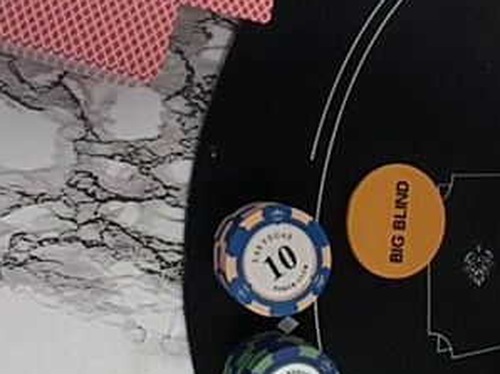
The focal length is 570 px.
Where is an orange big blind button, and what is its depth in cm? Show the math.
Location: (395, 208)
Edge pixels: (396, 165), (396, 277)
Size in pixels = 277 − 165 = 112 px
Actual size ≈ 4.8 cm
Distance from the camera = focal length × actual size ÷ size in pixels = 570 × 4.8 ÷ 112 = 24.4 cm
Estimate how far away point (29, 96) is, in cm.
18.5
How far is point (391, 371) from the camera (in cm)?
23.9
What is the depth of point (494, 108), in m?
0.27
